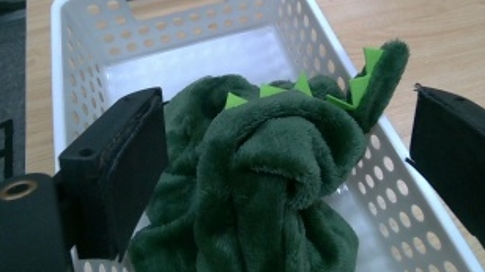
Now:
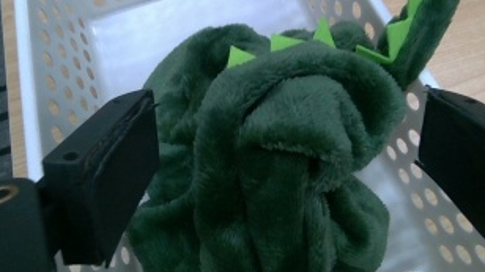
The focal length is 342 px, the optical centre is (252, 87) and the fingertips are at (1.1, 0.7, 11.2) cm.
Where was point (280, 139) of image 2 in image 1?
[264, 163]
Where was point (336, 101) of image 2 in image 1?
[309, 136]
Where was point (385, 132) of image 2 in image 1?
[348, 164]
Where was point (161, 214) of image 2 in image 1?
[162, 233]
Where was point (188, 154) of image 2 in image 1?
[187, 183]
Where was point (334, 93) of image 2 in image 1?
[308, 130]
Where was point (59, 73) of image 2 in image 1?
[81, 110]
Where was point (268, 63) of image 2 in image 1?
[257, 106]
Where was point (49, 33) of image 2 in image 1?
[75, 76]
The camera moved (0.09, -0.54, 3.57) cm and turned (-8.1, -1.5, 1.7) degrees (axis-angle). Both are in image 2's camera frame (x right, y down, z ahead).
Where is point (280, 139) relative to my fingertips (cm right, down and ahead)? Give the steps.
In image 1: (264, 163)
Lens distortion: small
Corrected for the turn = (264, 163) rotated by (8.1, 1.5, -1.7) degrees = (274, 113)
Parallax in y = 113 - 139 = -26 px
Pixels from centre = 113 - 87 = 26 px
Depth = (focal length * move down - pixels from centre * move ahead) / parallax = (342 * (-0.54) - 26 * 3.57) / (-26) = (-184.68 - 92.82) / (-26) = -277.5 / (-26) = 10.7 cm
Right of the camera = (x - centre x) * depth / focal length = (280 - 252) * 10.7 / 342 = 0.9 cm
Down from the camera = (y - centre y) * depth / focal length = (139 - 87) * 10.7 / 342 = 1.6 cm
Offset = (right, down, depth) - fingertips = (0.9, 1.6, 10.7) - (1.1, 0.7, 11.2) = (-0.2, 0.9, -0.5) cm
Is that point where the fingertips would close? yes
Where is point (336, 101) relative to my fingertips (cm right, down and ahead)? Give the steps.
In image 1: (309, 136)
Lens distortion: small
Corrected for the turn = (309, 136) rotated by (8.1, 1.5, -1.7) degrees = (318, 86)
Parallax in x = 318 - 336 = -18 px
Pixels from centre = 318 - 252 = 66 px
Depth = (focal length * move right - pixels from centre * move ahead) / parallax = (342 * 0.09 - 66 * 3.57) / (-18) = (30.78 - 235.62) / (-18) = -204.84 / (-18) = 11.4 cm
Right of the camera = (x - centre x) * depth / focal length = (336 - 252) * 11.4 / 342 = 2.8 cm
Down from the camera = (y - centre y) * depth / focal length = (101 - 87) * 11.4 / 342 = 0.5 cm
Offset = (right, down, depth) - fingertips = (2.8, 0.5, 11.4) - (1.1, 0.7, 11.2) = (1.7, -0.2, 0.2) cm
Is that point where the fingertips would close? yes
